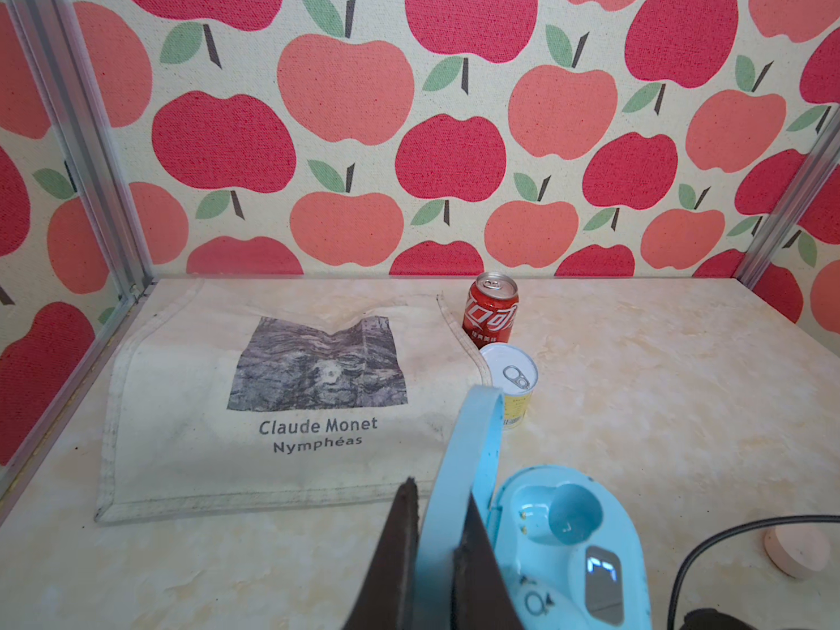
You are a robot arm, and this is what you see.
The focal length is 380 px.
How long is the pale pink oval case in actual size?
5.9 cm

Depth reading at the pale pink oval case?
35.7 cm

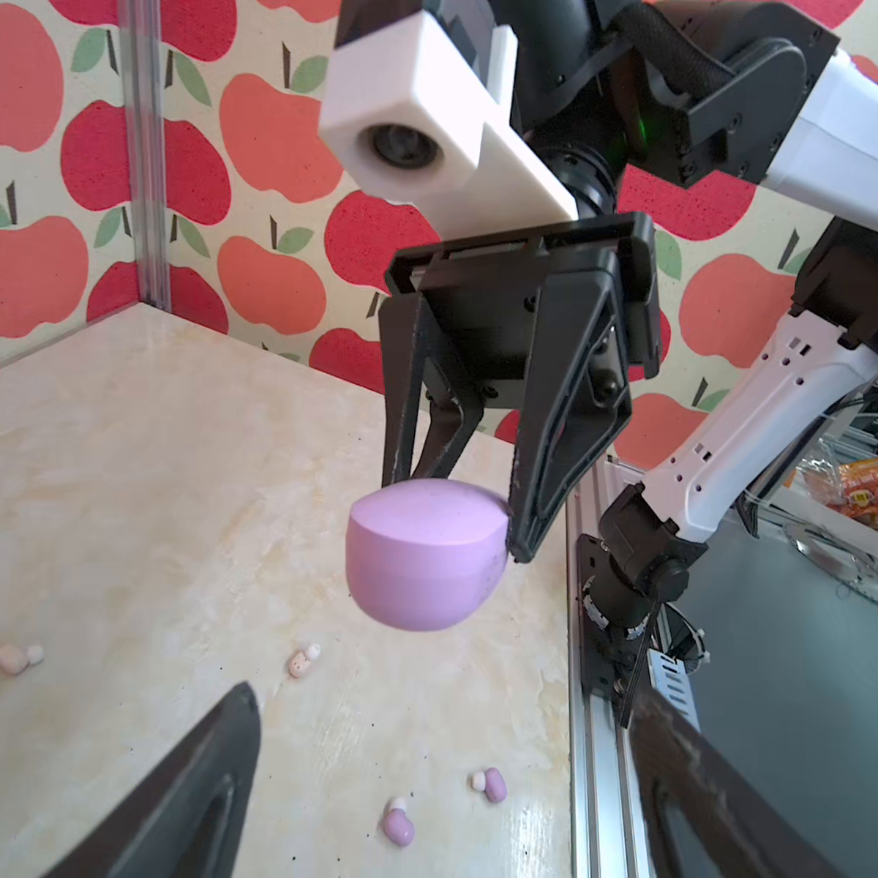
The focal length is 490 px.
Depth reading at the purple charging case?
11.5 cm

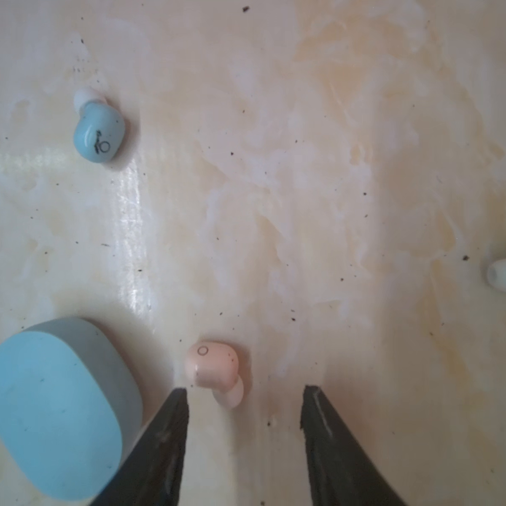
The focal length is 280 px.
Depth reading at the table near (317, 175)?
11.6 cm

